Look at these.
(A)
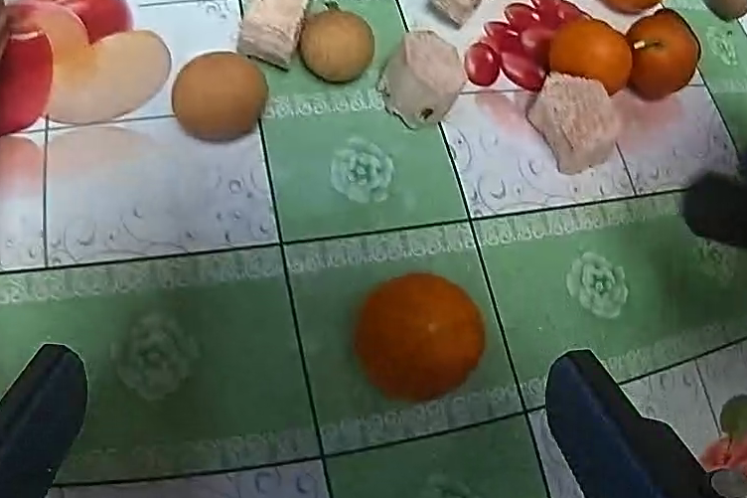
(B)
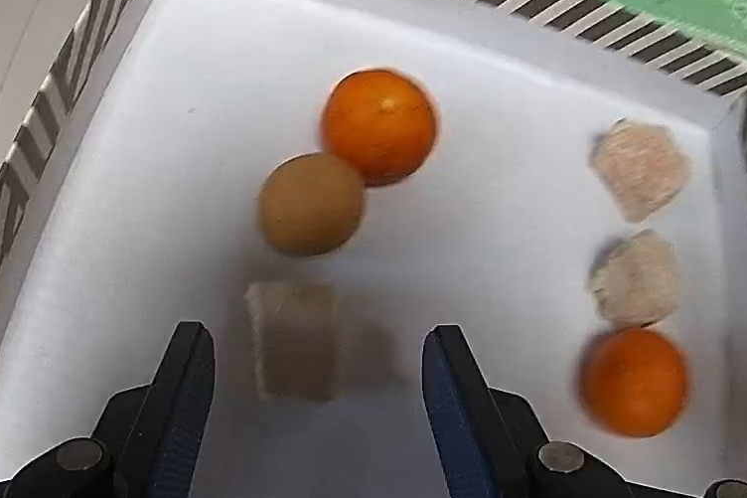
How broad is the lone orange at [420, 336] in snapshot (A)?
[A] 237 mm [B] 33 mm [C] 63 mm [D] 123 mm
[B] 33 mm
